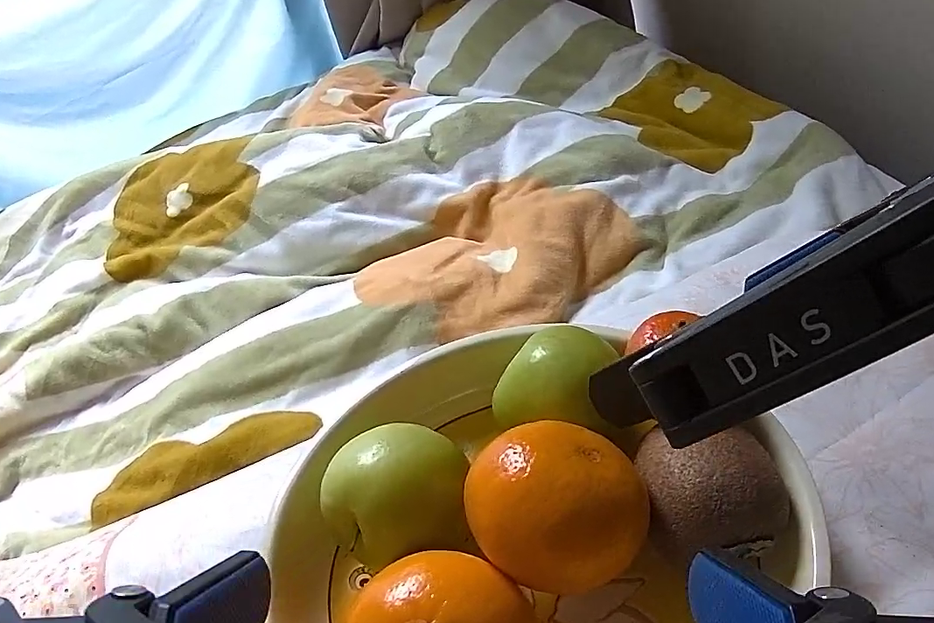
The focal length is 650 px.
**From this photo, how wide is the large orange at pixel <554, 501>?
(A) 3.5 cm
(B) 8.6 cm
(C) 5.5 cm
(D) 13.6 cm**
C

**the depth at the large orange at pixel <554, 501>?
(A) 6.4 cm
(B) 11.2 cm
(C) 19.6 cm
(D) 3.6 cm**
C

